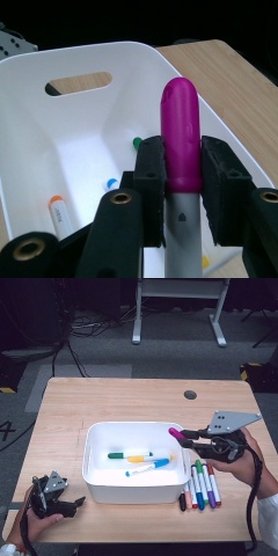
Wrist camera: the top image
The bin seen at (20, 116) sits 30 cm from the camera.
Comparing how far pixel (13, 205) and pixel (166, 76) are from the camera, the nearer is pixel (13, 205).
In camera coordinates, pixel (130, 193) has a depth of 7 cm.
